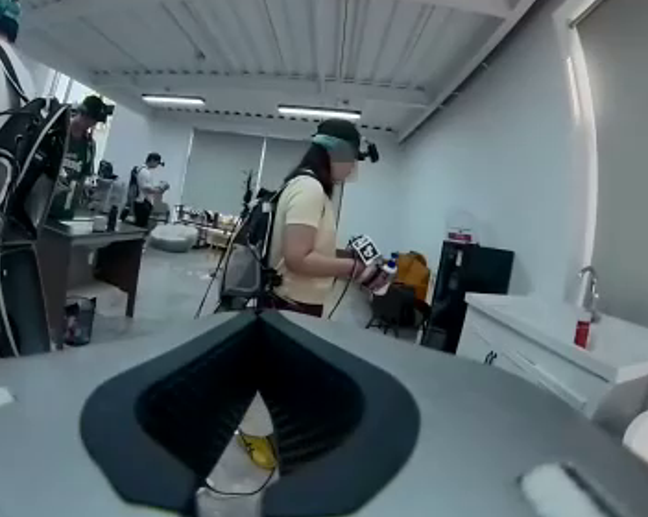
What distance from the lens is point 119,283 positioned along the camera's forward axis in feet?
6.486

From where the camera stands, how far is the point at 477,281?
1999 mm

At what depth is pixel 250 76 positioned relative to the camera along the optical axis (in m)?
3.137

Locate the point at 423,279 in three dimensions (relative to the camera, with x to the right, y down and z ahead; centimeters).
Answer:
(102.9, 24.1, 299.1)

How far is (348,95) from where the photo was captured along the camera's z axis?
3.274 metres

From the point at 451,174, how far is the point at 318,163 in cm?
266.4

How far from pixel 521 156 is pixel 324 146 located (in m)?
1.777

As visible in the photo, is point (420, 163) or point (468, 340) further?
point (420, 163)

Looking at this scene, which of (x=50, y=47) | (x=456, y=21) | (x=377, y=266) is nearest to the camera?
(x=377, y=266)

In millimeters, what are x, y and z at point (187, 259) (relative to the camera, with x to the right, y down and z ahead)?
(-2204, 97, 4281)

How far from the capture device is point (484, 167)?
2421 mm

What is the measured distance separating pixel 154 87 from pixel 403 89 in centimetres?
369.5

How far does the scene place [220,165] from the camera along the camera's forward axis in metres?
4.037

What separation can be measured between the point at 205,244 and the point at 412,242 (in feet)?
11.433

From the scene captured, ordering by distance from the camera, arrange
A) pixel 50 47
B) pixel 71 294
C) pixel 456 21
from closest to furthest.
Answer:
pixel 71 294 → pixel 456 21 → pixel 50 47

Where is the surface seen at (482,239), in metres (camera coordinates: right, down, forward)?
(1.403, -0.112, 2.431)

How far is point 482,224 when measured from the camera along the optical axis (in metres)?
2.453

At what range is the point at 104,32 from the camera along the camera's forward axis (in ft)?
6.254

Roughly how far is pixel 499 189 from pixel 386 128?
8.358ft

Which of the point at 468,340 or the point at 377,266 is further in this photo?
the point at 468,340

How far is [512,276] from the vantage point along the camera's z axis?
1.983 m

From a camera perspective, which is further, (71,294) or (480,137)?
(480,137)

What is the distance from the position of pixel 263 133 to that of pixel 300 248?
11.948ft
